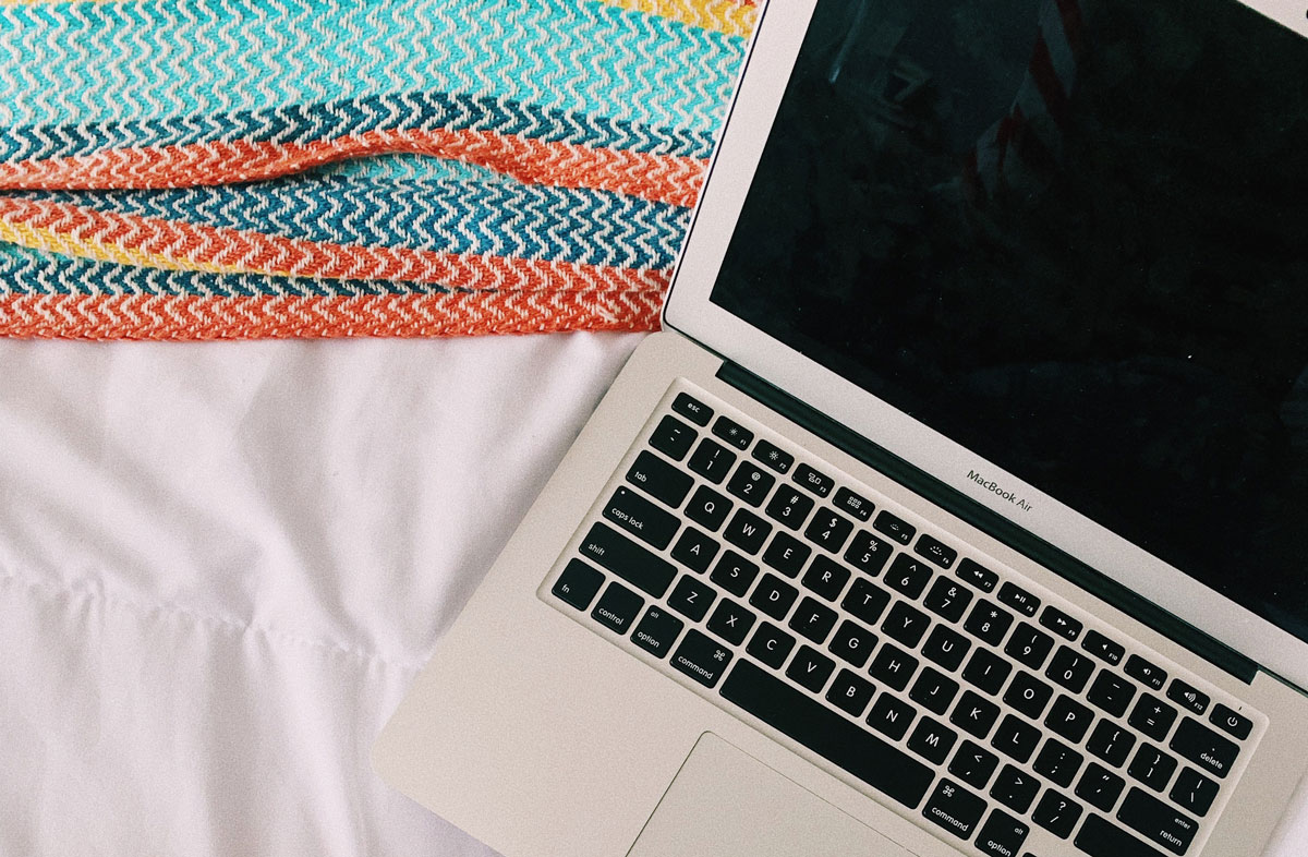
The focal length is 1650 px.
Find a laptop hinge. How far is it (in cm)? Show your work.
Location: (992, 522)
Opposite edges: (721, 369), (1255, 675)
Size in pixels = √((1255 - 721)² + (675 - 369)²) = 615 px
Actual size ≈ 25.7 cm
Distance = focal length · actual size / size in pixels = 1650 · 25.7 / 615 = 69.0 cm
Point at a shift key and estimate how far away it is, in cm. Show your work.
Location: (628, 560)
Opposite edges: (586, 535), (671, 583)
Size in pixels = √((671 - 586)² + (583 - 535)²) = 98 px
Actual size ≈ 4.0 cm
Distance = focal length · actual size / size in pixels = 1650 · 4.0 / 98 = 67.3 cm
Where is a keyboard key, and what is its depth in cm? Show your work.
Location: (830, 735)
Opposite edges: (730, 675), (927, 791)
Size in pixels = √((927 - 730)² + (791 - 675)²) = 229 px
Actual size ≈ 9.2 cm
Distance = focal length · actual size / size in pixels = 1650 · 9.2 / 229 = 66.3 cm
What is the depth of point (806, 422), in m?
0.693
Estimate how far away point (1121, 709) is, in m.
0.675
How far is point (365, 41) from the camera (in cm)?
72.7
